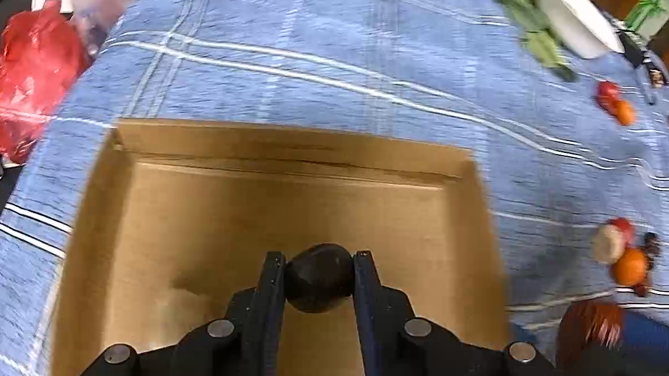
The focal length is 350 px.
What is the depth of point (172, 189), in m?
0.181
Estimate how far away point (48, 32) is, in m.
0.413
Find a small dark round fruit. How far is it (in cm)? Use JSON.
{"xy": [317, 285], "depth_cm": 10.9}
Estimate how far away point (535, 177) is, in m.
0.234
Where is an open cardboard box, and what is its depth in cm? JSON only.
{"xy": [185, 219], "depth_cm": 17.5}
